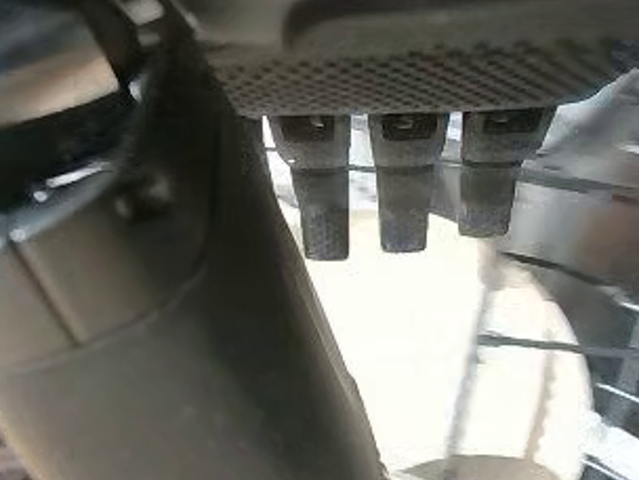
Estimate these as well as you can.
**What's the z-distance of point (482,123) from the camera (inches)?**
5 inches.

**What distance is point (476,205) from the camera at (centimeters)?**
15 centimeters.

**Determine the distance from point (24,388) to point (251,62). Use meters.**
0.04 meters.

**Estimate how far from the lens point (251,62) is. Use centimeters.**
7 centimeters.

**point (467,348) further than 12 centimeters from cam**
Yes.

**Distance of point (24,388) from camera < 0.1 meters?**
Yes.

